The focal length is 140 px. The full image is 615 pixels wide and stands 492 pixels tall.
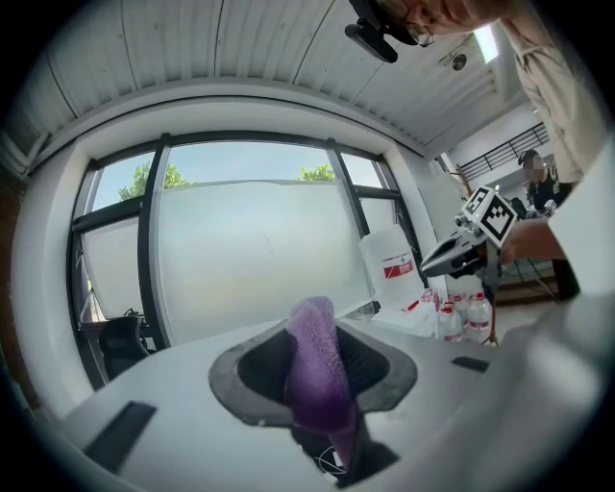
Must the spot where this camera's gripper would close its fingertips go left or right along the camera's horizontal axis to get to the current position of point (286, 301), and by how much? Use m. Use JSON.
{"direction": "left", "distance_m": 0.168}

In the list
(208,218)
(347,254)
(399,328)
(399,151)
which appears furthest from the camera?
(399,151)

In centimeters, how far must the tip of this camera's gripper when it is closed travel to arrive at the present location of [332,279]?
109.8

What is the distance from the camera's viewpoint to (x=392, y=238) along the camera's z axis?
2.336ft

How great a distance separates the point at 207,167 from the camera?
3.240 feet

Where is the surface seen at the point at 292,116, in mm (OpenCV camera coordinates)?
(-158, -1235, 1110)

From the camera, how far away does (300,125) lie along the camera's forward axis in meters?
1.24

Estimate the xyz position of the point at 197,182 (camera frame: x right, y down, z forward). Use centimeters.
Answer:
(-88.7, -50.7, 93.0)

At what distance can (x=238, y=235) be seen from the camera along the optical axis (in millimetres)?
967

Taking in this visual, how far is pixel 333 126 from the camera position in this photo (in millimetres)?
1317

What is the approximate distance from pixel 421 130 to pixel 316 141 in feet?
6.88

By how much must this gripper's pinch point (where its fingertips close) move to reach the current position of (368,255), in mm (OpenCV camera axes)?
(331, 1, 684)

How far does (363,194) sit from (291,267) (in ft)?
3.71

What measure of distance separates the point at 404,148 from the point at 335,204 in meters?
1.78

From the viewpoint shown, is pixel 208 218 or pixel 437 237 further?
pixel 437 237

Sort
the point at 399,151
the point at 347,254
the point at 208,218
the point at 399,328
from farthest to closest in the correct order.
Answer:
the point at 399,151, the point at 347,254, the point at 208,218, the point at 399,328

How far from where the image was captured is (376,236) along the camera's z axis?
2.445 ft

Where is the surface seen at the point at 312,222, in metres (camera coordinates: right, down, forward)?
(0.031, -0.198, 1.222)

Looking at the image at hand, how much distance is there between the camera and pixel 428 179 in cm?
193.3

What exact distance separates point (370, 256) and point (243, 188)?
3.433ft

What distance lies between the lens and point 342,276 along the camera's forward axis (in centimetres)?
121.5

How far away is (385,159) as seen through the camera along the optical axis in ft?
6.12

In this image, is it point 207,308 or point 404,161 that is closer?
point 207,308

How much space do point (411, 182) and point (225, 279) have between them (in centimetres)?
229.6

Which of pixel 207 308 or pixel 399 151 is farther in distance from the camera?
pixel 399 151

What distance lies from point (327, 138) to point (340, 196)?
2.587 feet

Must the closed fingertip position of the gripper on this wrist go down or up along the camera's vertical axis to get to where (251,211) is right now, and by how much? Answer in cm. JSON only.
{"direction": "up", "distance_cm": 31.0}
